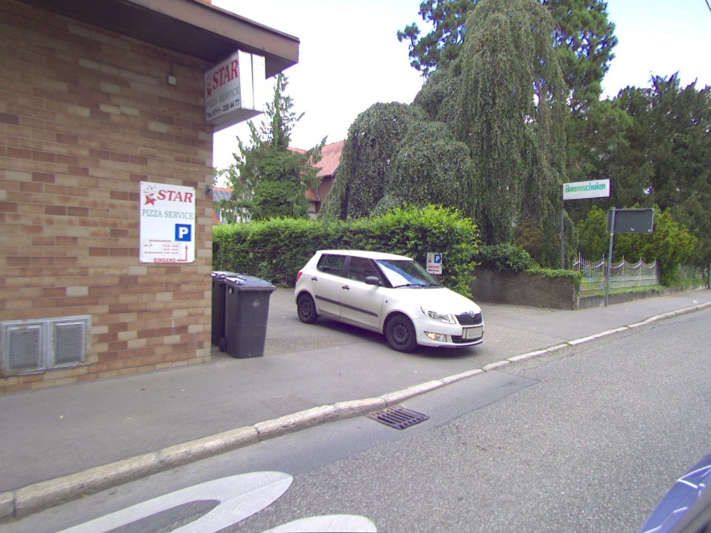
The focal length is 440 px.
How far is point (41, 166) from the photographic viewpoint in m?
4.29

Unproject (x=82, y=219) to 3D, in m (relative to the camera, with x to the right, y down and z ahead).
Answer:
(-2.91, -0.48, 4.57)

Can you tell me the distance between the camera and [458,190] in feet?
40.3

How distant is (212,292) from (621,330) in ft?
29.9

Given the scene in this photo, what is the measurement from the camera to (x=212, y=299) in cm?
559

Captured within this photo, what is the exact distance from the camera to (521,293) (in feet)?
47.9

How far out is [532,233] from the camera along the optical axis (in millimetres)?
26728

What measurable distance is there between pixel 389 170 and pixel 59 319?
1055 centimetres

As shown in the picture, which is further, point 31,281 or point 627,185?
point 627,185

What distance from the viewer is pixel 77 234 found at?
15.0 ft

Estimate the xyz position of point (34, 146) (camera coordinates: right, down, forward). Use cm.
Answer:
(-319, -115, 424)

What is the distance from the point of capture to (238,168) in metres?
33.4

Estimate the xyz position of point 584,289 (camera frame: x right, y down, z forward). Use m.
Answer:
(7.33, 0.71, 14.46)

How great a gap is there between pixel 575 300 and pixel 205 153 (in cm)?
1212

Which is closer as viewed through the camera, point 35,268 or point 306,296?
point 35,268

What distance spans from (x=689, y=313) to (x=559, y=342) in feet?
29.9

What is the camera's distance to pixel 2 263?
13.5 feet

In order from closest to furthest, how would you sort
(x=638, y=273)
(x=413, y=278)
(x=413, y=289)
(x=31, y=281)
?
(x=31, y=281) < (x=413, y=289) < (x=413, y=278) < (x=638, y=273)

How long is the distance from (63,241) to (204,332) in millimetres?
2639

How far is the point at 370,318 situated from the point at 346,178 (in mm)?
7345

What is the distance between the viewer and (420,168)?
1252cm

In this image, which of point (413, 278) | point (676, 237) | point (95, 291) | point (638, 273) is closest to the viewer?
point (95, 291)

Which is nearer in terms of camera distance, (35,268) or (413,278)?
(35,268)
